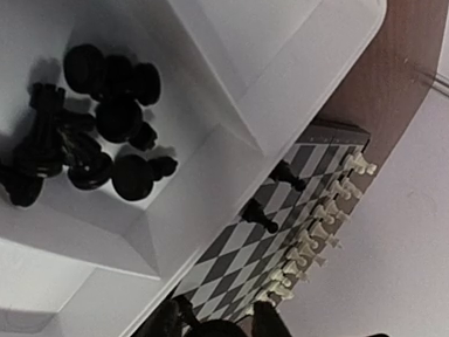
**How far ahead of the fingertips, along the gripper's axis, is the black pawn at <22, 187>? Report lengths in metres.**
0.034

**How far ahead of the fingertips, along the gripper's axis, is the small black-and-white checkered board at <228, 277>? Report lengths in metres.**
0.171

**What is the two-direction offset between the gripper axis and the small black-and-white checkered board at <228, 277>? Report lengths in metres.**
0.010 right, 0.169 down

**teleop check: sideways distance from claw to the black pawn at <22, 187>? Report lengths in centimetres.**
6.4 left

